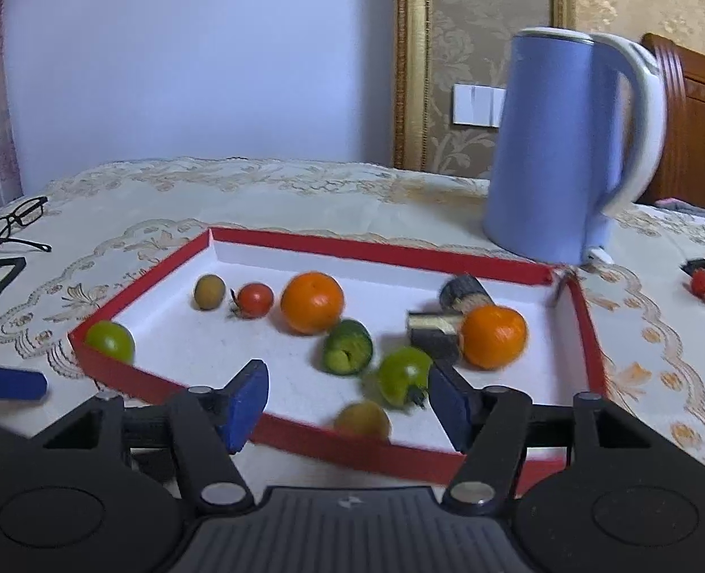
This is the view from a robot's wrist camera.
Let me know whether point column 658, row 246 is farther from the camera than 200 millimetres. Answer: Yes
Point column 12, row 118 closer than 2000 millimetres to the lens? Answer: Yes
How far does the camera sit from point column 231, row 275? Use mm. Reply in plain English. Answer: The camera sees point column 231, row 275 at a depth of 366 millimetres.
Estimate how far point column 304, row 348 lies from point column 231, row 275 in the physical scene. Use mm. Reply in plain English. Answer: The direct distance between point column 231, row 275 and point column 304, row 348 works out to 125 millimetres.
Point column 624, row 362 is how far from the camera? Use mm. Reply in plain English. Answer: The estimated depth of point column 624, row 362 from the camera is 256 millimetres.
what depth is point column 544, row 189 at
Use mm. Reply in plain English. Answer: In this image, the depth of point column 544, row 189 is roughly 367 millimetres.
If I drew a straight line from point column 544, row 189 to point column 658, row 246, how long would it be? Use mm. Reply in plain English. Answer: The distance separating point column 544, row 189 and point column 658, row 246 is roughly 218 millimetres.
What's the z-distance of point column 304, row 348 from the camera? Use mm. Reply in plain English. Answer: The camera sees point column 304, row 348 at a depth of 280 millimetres.
